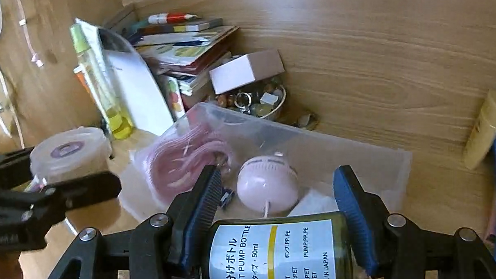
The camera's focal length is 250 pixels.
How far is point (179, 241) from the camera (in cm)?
7.0
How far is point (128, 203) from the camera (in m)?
0.201
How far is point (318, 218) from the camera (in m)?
0.086
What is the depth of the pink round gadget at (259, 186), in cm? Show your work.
True span ≈ 6.0 cm
Opposite edges: (236, 192), (297, 179)
Span in pixels = √((297 − 236)² + (192 − 179)²) = 62 px
Depth = focal length × true span / span in pixels = 250 × 6.0 / 62 = 24.2 cm
